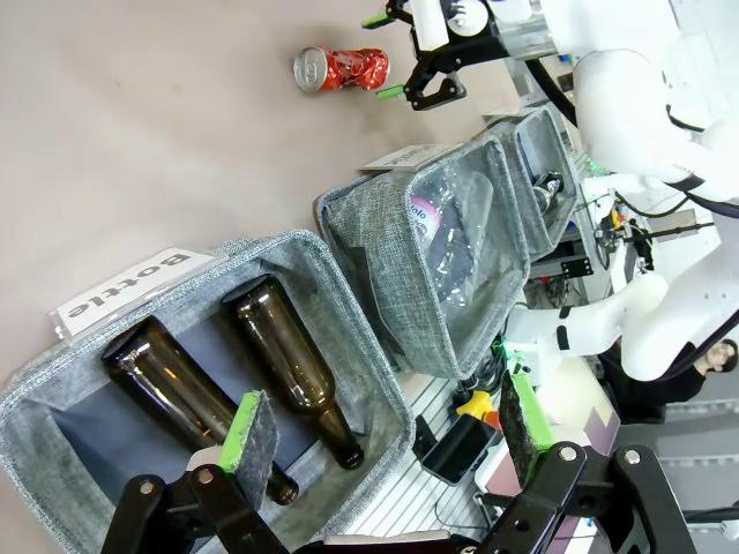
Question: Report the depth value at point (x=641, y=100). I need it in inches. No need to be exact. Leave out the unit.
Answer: 12

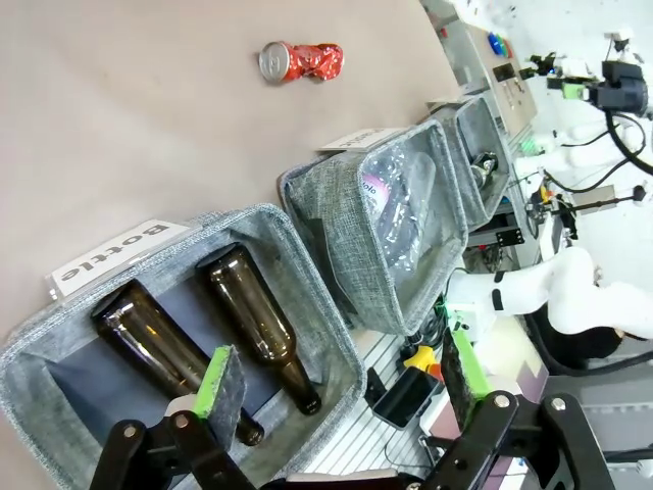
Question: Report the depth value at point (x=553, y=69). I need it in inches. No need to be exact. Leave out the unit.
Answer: 55

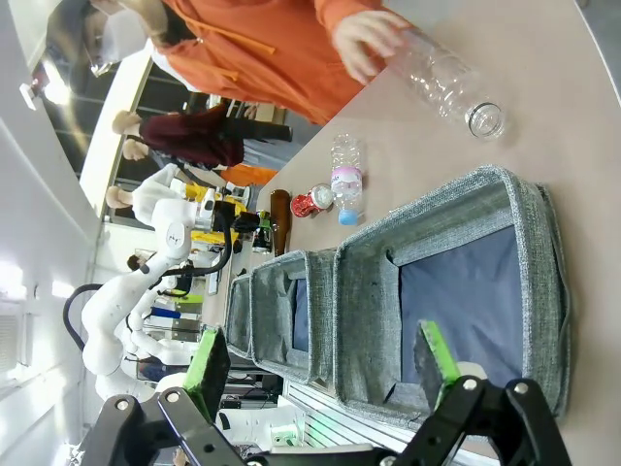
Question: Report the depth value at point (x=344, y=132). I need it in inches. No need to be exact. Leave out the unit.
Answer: 28

